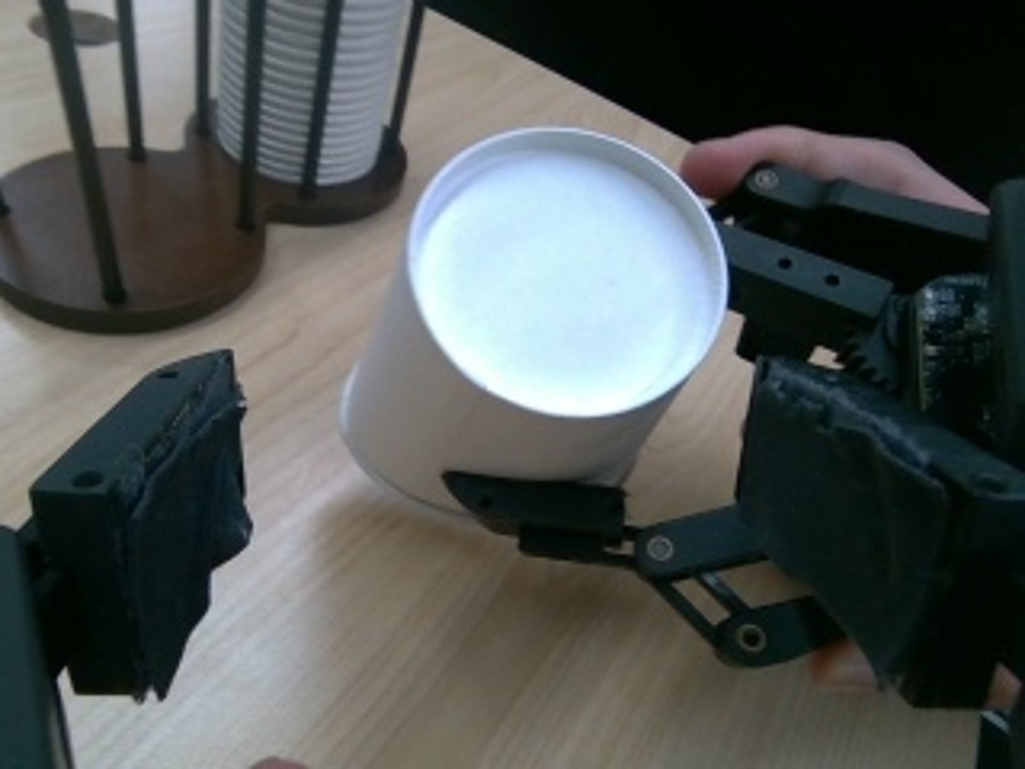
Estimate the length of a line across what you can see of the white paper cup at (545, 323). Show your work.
Actual size: about 7.1 cm
Opposite edges: (486, 473), (617, 143)
Size in the image = sqrt((617 - 486)^2 + (473 - 143)^2) = 355 px
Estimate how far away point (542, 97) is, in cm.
46.8
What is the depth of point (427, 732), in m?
0.18
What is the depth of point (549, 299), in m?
0.12
